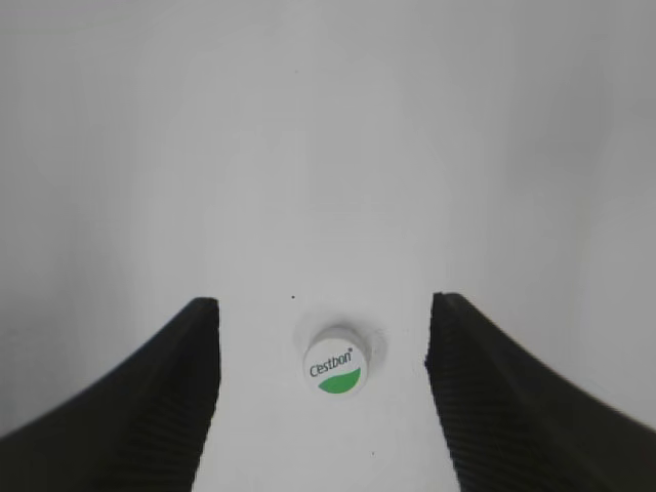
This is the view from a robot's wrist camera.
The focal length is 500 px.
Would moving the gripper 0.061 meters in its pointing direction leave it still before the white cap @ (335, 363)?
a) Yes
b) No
a) Yes

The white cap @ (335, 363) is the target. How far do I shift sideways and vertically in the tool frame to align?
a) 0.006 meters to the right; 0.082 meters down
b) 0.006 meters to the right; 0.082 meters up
a) 0.006 meters to the right; 0.082 meters down

